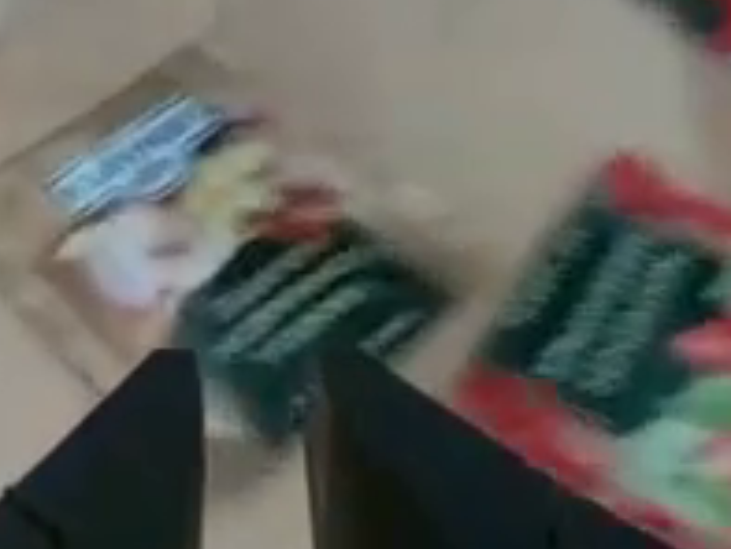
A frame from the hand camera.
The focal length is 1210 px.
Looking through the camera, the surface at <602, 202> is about 224 millimetres away.
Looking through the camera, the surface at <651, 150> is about 235 millimetres away.
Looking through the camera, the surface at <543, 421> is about 196 millimetres away.
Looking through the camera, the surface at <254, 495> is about 186 millimetres away.
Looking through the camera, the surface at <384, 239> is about 216 millimetres away.
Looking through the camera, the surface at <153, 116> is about 228 millimetres away.
